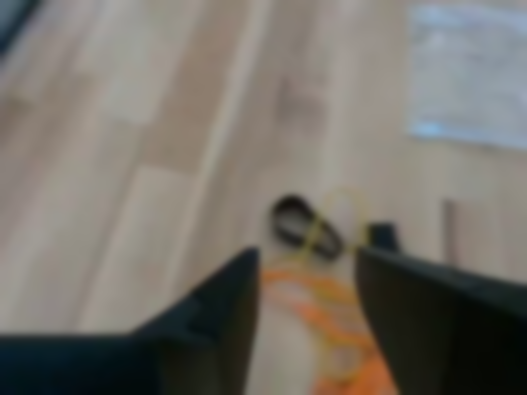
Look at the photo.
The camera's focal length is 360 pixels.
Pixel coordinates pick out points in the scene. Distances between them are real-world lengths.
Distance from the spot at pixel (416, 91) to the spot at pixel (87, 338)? That's roughly 12.6 inches.
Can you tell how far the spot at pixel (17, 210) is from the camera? Its depth is about 9.5 inches.
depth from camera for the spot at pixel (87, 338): Estimated at 1.4 inches.
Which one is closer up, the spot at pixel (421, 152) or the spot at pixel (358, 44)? the spot at pixel (421, 152)
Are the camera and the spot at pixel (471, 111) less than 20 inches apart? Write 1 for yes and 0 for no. 1
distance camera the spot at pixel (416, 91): The spot at pixel (416, 91) sits about 11.8 inches away.
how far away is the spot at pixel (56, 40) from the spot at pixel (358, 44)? Estimated: 10.4 inches.
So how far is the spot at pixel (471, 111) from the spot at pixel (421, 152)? Looks like 2.6 inches.
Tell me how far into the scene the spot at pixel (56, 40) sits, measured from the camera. The camera is 12.2 inches from the spot at pixel (56, 40).
